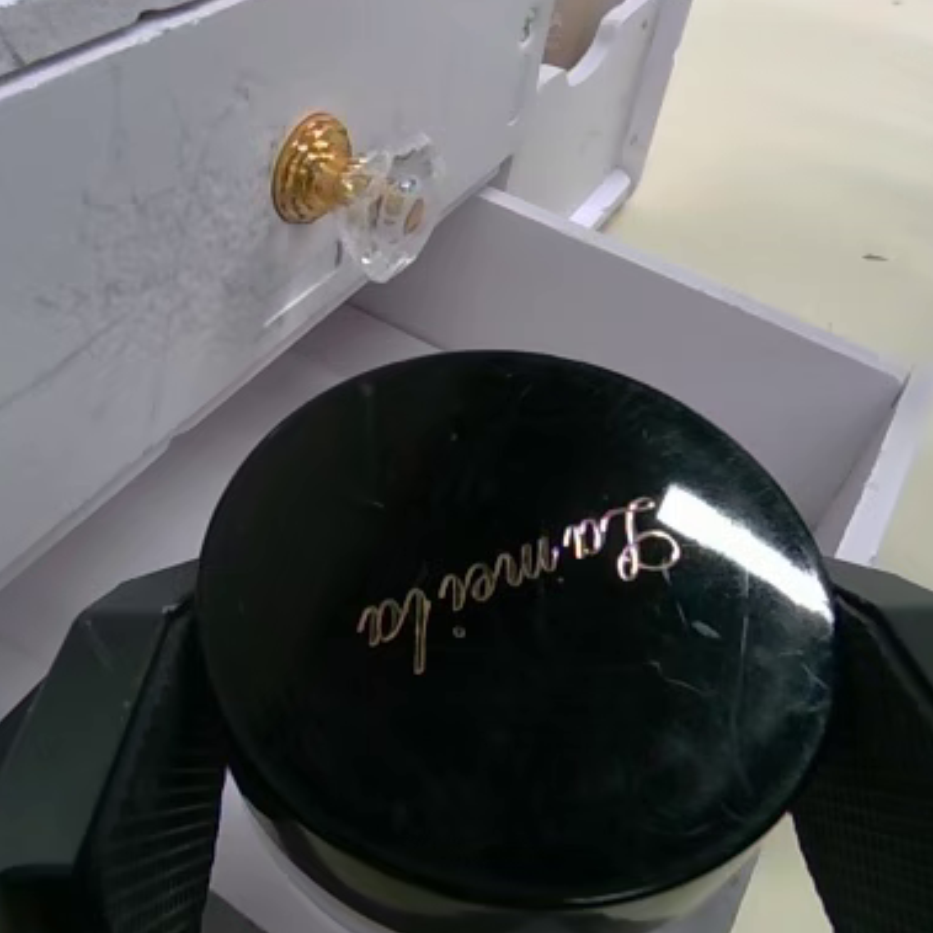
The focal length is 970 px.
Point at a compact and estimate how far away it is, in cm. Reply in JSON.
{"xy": [518, 609], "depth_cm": 7.3}
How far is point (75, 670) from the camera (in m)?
0.07
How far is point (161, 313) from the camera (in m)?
0.11
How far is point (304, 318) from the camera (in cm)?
13.6
